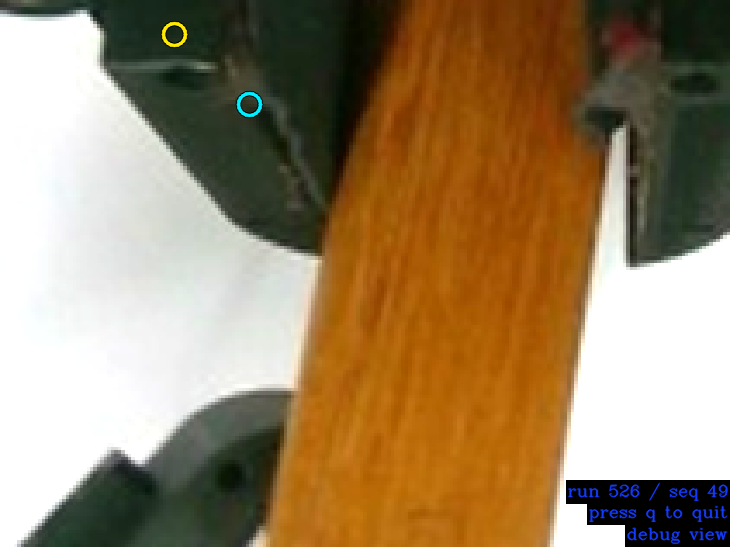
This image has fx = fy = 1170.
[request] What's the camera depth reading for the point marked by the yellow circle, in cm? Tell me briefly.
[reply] Around 7.3cm.
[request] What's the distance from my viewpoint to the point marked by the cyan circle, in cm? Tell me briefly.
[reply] I'd estimate 7.9cm.
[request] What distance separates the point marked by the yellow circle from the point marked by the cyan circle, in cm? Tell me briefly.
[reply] I get 0.8cm.
